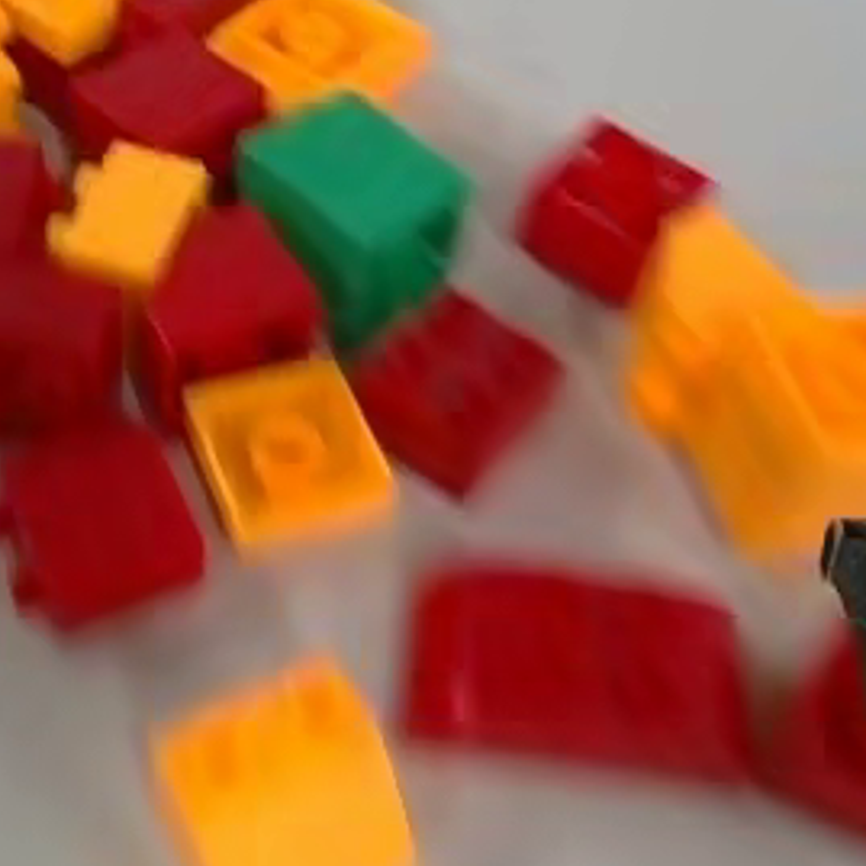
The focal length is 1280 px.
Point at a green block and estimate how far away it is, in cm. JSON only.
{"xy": [365, 204], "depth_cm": 22.8}
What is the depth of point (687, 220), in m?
0.241
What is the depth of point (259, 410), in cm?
21.3
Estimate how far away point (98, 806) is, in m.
0.195
